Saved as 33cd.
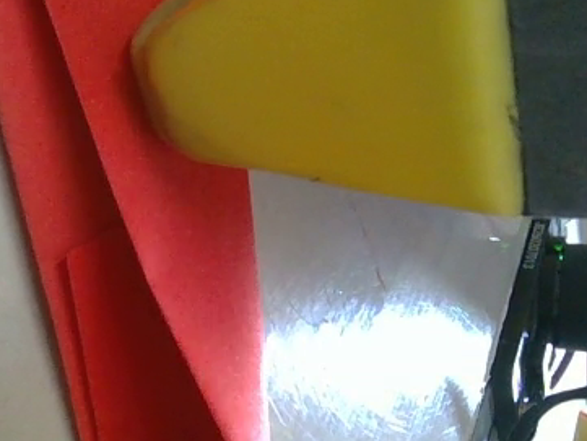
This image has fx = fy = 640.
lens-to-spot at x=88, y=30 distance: 72 millimeters
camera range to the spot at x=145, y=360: 80 millimeters
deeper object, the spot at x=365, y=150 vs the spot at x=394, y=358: the spot at x=394, y=358
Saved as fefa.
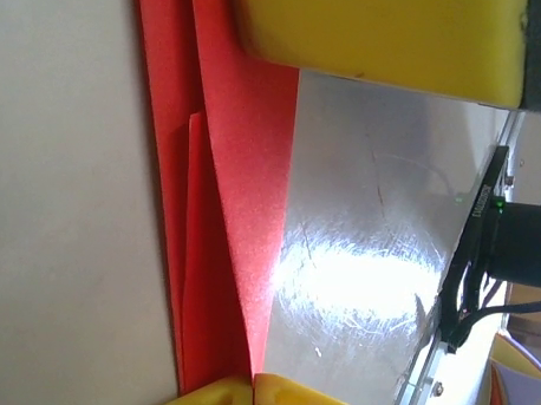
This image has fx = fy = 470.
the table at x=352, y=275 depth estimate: 154 millimeters
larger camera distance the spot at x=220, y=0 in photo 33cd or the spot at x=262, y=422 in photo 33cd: the spot at x=262, y=422 in photo 33cd
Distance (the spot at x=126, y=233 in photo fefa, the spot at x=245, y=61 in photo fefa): 36 millimeters
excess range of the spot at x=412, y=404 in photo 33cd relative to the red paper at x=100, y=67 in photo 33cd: 124 millimeters
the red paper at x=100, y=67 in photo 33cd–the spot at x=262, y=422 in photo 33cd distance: 56 millimeters
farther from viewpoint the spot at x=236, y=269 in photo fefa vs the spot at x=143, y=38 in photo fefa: the spot at x=236, y=269 in photo fefa
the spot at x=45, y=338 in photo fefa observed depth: 59 millimeters
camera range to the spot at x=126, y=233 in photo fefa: 69 millimeters
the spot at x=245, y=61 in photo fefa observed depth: 82 millimeters
